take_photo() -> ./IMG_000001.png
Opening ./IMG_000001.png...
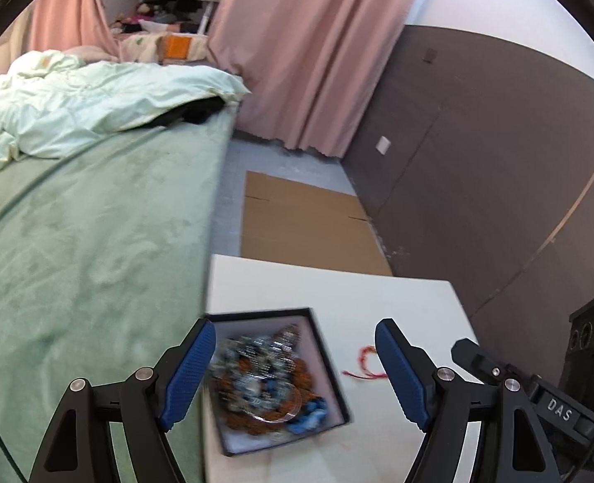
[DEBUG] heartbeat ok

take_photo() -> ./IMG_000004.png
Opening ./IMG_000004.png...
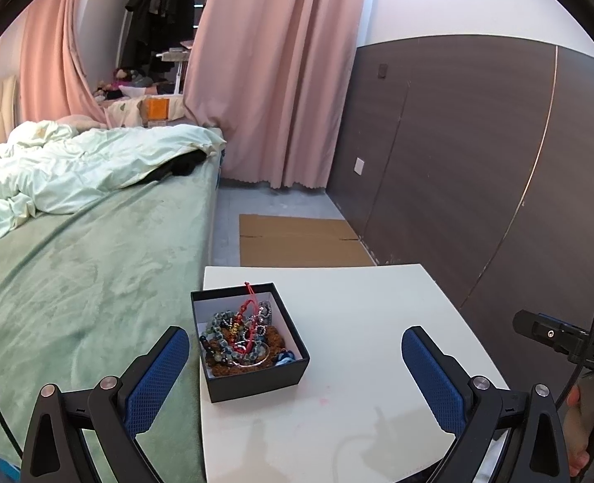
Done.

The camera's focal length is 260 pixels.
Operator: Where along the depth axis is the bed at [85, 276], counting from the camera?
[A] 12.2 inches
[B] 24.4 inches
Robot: A
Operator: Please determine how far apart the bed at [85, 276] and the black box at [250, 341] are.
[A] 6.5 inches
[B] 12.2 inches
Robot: B
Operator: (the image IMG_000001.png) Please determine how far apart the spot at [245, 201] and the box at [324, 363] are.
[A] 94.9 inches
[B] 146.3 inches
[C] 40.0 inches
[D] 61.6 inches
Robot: C
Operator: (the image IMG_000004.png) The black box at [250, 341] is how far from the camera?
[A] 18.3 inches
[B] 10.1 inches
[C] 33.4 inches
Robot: B
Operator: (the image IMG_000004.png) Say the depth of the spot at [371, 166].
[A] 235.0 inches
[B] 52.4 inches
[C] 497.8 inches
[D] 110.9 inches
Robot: B
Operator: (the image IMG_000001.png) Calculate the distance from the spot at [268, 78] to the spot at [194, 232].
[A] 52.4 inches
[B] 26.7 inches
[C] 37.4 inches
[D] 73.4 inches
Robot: A
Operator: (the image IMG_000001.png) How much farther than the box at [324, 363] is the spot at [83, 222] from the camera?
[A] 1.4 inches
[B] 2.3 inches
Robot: B
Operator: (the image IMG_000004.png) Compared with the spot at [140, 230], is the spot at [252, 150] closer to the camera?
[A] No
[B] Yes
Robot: A
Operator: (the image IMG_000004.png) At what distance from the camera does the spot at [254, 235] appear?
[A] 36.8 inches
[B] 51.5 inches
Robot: B
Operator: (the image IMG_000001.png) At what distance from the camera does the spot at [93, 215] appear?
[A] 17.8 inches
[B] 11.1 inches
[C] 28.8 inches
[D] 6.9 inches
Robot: B
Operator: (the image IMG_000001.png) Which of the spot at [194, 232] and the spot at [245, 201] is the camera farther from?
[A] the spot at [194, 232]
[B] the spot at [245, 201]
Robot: B
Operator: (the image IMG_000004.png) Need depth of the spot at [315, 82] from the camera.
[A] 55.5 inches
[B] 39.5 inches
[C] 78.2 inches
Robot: A
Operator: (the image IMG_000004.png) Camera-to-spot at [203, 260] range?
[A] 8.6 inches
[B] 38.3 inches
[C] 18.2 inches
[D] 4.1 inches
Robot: C
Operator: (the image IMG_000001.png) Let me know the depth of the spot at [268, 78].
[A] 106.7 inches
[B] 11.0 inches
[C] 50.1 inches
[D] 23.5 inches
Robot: C
